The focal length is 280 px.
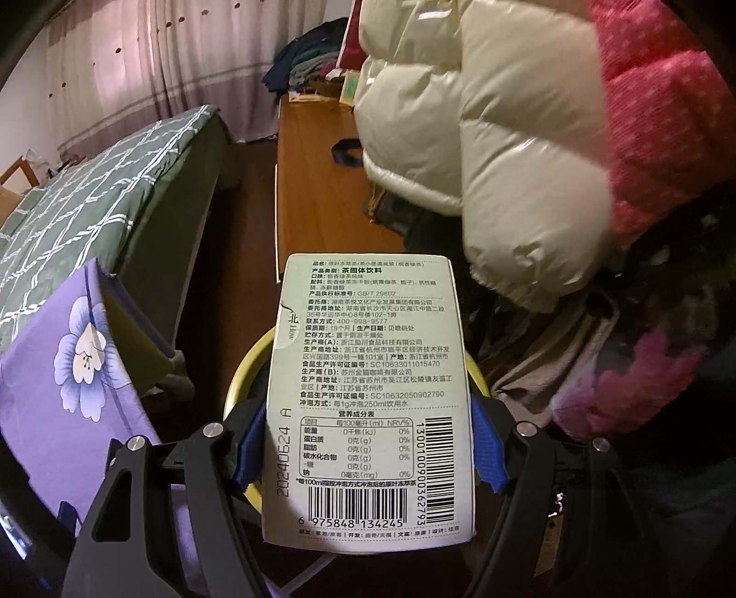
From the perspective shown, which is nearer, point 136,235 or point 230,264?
point 136,235

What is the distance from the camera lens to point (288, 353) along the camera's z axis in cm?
9.2

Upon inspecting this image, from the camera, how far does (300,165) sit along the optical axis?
72.1cm

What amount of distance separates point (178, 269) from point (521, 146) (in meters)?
1.023

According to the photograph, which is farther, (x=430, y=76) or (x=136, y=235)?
(x=136, y=235)

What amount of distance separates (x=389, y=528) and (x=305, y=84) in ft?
6.284

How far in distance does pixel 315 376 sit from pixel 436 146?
18.7cm

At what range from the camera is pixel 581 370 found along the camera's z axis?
17.8 centimetres

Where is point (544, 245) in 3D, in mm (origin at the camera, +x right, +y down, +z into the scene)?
(107, -34, 142)

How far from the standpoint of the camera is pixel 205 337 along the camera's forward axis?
3.392 ft

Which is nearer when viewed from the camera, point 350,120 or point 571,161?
point 571,161

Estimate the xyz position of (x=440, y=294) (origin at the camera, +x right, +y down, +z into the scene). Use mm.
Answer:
(29, -4, 106)

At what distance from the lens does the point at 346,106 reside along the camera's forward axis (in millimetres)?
1141

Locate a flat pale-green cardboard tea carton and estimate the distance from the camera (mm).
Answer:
[368, 395], 86 mm

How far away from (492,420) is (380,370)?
4.0cm

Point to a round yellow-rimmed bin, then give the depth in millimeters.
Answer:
(239, 373), 231 millimeters

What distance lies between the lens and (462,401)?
8.6 centimetres

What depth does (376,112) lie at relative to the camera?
0.664 ft

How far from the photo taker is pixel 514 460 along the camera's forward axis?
0.062 meters
